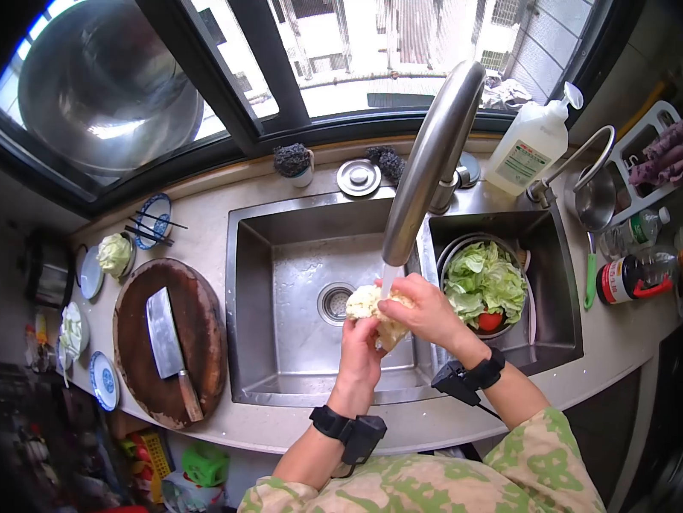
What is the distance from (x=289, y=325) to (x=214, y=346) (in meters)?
0.24

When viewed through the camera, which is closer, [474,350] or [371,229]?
[474,350]

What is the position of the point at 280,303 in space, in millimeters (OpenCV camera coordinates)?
(-159, 121, 663)

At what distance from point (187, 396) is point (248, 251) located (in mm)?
343

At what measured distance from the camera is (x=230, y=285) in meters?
0.51

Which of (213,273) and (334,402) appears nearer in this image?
(334,402)

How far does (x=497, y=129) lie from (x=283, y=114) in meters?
0.46

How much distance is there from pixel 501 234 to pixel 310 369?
0.65 metres

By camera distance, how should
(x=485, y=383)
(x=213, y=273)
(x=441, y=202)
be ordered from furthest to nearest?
1. (x=213, y=273)
2. (x=441, y=202)
3. (x=485, y=383)

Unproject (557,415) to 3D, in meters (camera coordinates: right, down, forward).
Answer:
(0.273, 0.202, 0.200)

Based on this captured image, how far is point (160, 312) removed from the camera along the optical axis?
459mm

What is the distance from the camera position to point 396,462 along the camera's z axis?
0.905 feet

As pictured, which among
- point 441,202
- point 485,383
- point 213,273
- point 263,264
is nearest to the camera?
point 485,383

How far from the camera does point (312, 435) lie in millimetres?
284

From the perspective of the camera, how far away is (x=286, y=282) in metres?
0.68

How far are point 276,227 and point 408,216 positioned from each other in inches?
22.98

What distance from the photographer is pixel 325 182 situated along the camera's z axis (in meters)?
0.52

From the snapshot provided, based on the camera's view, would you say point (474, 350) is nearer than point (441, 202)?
Yes

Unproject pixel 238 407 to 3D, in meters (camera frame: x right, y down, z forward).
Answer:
(-0.210, 0.298, 0.433)

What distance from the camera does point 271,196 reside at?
0.55 meters

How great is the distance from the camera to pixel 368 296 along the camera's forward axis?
0.37 meters

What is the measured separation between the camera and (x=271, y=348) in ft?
2.05

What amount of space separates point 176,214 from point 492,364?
71.7 cm
